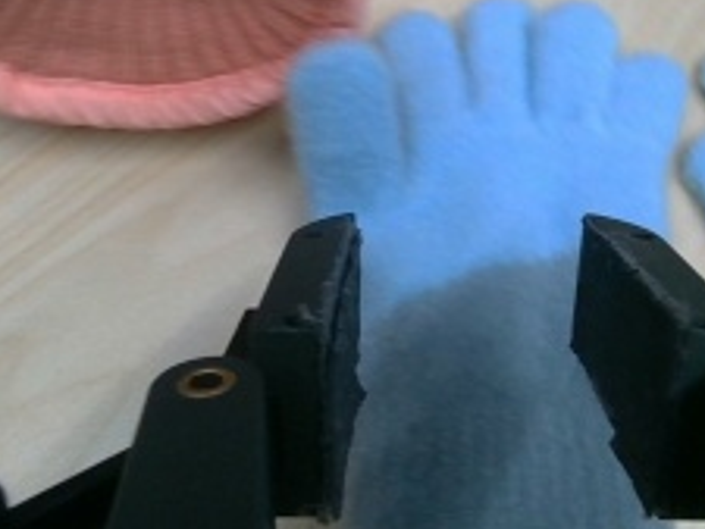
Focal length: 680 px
Could you check which is nearer to the camera, the blue glove at x=493, y=308 or the surface at x=267, y=380? Use a full sentence. Between the blue glove at x=493, y=308 and the surface at x=267, y=380, the one more in the foreground is the surface at x=267, y=380.
